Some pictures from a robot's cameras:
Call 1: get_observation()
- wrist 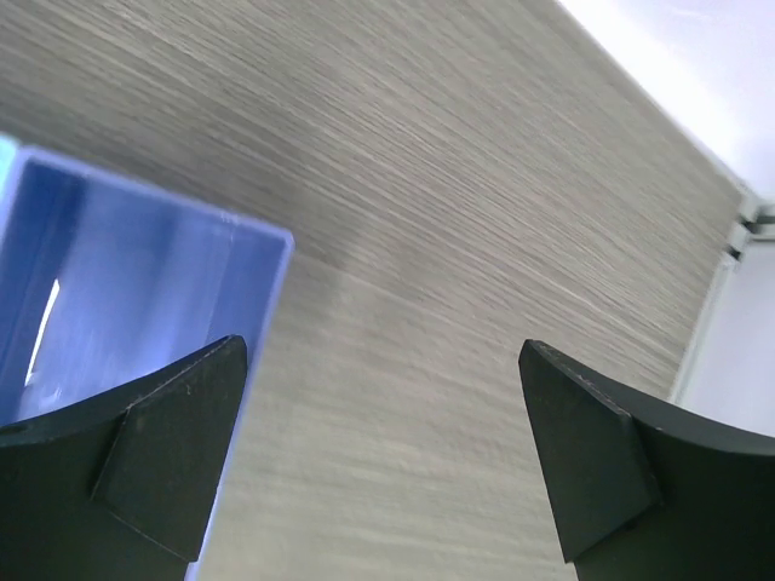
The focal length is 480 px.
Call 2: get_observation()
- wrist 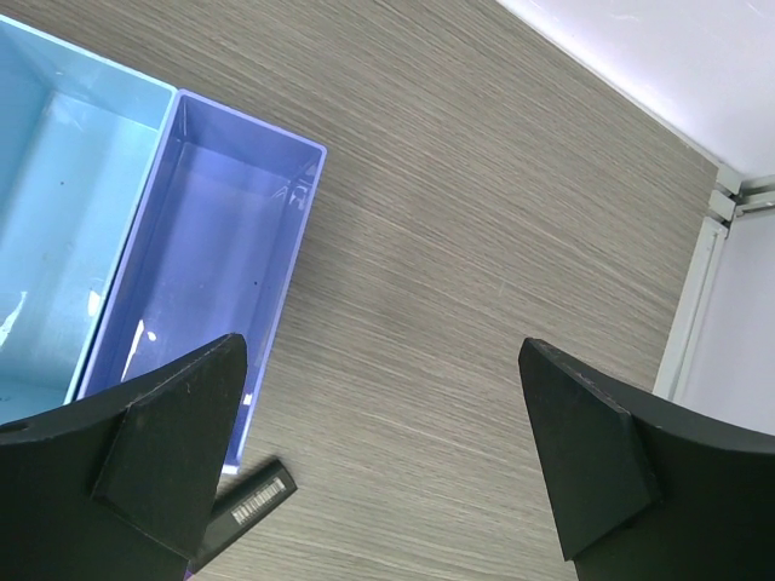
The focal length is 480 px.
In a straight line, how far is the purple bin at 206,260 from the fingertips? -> 180 mm
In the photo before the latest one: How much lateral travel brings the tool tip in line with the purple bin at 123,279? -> Left: 107 mm
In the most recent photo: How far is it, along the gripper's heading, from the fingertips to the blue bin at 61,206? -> 119 mm
